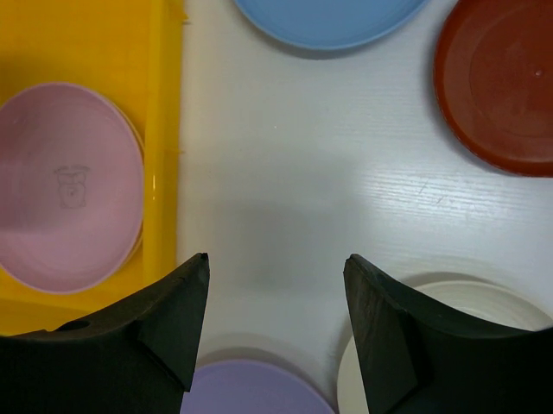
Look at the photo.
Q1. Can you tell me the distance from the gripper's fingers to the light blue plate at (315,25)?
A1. Around 9.3 in to the light blue plate at (315,25).

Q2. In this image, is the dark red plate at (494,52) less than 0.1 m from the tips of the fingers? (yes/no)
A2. No.

